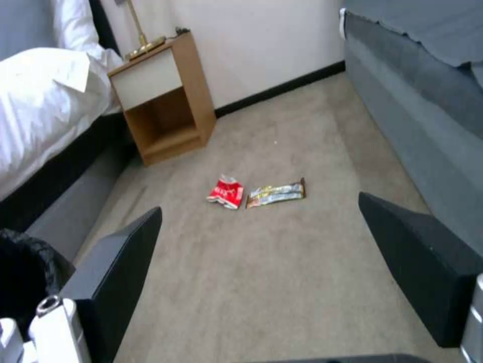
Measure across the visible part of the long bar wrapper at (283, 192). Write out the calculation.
Real size: about 20.2 cm
Opposite edges: (246, 201), (305, 187)
Size in the image = sqrt((305 - 246)^2 + (201 - 187)^2) = 61 px
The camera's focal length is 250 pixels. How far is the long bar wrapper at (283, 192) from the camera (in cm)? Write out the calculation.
Depth = focal length * real size / size in the image = 250 * 20.2 / 61 = 82.8 cm
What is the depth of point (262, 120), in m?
1.36
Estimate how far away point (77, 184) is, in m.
1.13
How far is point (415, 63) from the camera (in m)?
0.47
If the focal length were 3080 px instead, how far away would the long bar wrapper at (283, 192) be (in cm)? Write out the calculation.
Depth = focal length * real size / size in the image = 3080 * 20.2 / 61 = 1019.9 cm
